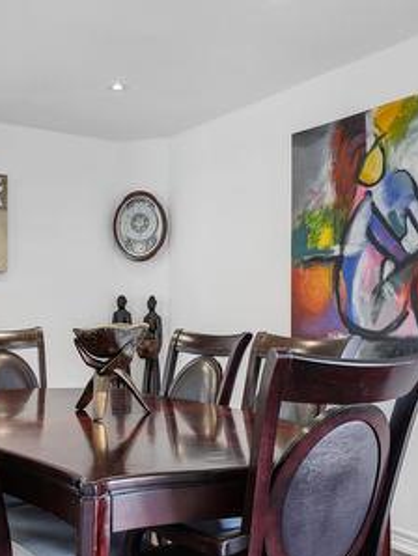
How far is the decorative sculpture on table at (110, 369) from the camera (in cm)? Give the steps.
Edges: (99, 325), (99, 420)
Physical size ≈ 29.5 cm
Size in the image = 420 − 325 = 95 px
Focal length ≈ 670 px
Distance = focal length × physical size ÷ size in the image = 670 × 29.5 ÷ 95 = 208.1 cm
